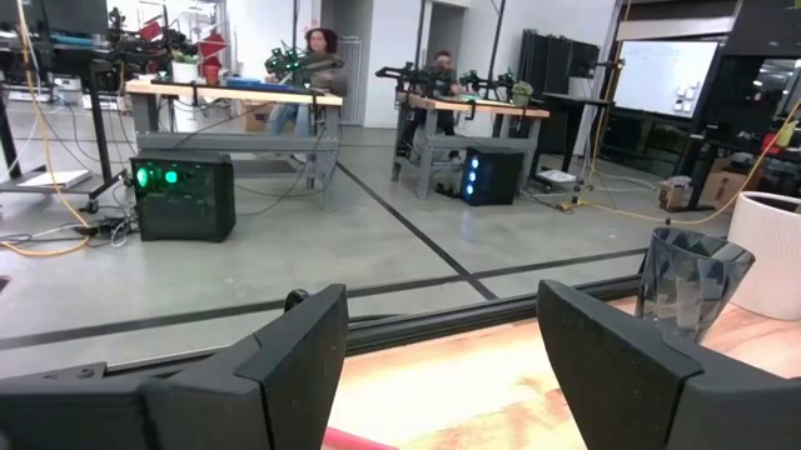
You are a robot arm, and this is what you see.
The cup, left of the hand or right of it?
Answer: Right
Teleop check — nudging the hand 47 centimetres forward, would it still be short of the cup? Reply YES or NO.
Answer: NO
